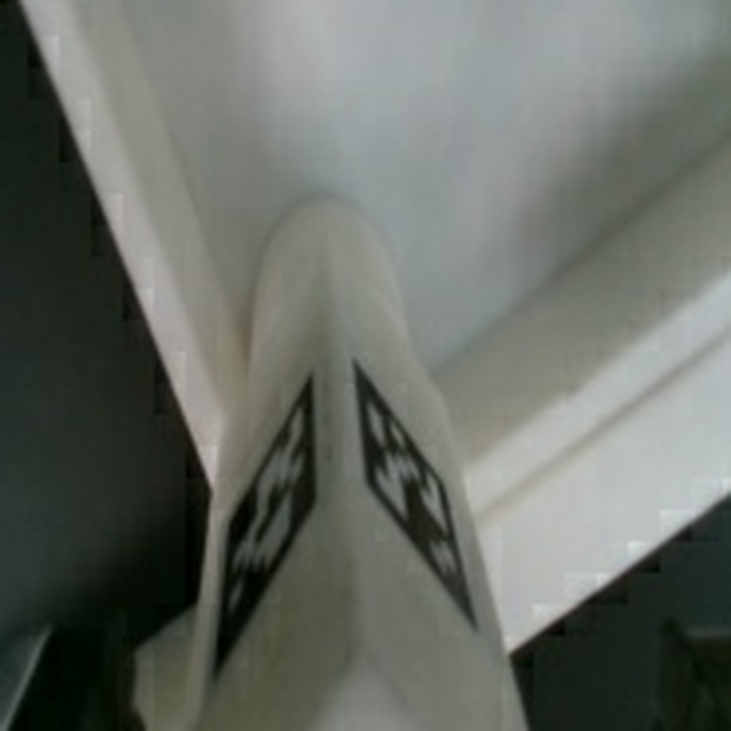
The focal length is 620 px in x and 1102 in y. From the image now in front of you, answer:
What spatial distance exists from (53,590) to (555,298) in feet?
0.427

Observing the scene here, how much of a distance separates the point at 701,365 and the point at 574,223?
0.104 feet

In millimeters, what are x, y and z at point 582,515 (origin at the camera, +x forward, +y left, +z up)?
(135, -46, -18)

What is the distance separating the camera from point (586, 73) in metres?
0.138

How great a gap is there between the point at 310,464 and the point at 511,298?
0.082 m

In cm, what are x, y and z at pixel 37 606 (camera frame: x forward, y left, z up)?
(15.9, 8.4, -3.5)

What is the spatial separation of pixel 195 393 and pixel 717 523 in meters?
0.141

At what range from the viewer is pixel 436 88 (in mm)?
135

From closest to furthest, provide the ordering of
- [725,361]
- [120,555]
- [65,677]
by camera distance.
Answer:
[65,677], [725,361], [120,555]

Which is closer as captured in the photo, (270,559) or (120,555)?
(270,559)

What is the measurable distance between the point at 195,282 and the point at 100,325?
0.100 ft

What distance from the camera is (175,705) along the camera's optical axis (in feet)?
0.501

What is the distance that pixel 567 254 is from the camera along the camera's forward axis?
0.148 metres

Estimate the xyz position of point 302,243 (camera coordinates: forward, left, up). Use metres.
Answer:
(0.126, 0.013, 0.014)

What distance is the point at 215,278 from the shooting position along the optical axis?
0.459ft

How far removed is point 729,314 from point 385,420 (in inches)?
3.14

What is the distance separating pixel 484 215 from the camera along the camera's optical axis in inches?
5.65

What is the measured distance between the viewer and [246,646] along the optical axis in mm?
73

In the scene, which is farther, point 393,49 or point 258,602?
point 393,49

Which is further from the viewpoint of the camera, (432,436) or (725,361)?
(725,361)

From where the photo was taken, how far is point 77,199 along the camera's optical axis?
0.134 meters

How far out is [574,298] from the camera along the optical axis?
142 mm

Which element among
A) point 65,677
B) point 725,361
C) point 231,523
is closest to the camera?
point 65,677
